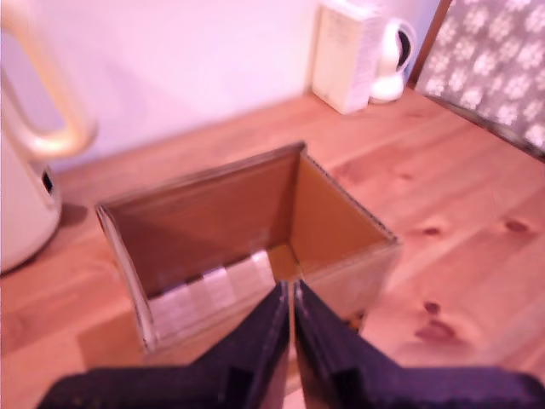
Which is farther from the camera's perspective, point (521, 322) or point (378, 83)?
point (378, 83)

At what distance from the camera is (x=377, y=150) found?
57.2 centimetres

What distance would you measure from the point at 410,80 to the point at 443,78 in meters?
0.069

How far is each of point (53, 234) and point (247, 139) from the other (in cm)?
28.7

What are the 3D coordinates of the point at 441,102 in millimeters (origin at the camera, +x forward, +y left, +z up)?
(686, -296, 187)

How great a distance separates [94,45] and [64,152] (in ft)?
0.521

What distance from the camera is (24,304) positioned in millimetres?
373

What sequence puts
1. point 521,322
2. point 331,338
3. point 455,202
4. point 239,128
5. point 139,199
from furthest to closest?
point 239,128 → point 455,202 → point 521,322 → point 139,199 → point 331,338

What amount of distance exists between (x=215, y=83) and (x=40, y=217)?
0.297 m

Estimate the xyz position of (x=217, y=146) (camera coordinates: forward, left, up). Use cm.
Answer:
(56.4, 8.4, 8.9)

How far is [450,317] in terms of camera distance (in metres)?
0.381

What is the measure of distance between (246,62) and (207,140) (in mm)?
127

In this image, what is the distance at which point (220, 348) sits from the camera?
0.084m

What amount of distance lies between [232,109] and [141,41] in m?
0.178

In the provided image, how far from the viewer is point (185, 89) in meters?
0.537

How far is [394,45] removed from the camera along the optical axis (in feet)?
1.920

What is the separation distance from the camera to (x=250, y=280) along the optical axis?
13.00 inches

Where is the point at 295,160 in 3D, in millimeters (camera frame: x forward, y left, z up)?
(284, -15, 35)

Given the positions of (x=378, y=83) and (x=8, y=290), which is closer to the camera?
(x=8, y=290)

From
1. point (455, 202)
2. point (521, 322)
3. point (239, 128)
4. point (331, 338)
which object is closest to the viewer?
point (331, 338)

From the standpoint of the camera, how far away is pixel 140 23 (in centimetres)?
44.7

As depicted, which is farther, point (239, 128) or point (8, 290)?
point (239, 128)

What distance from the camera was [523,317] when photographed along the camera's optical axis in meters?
0.385
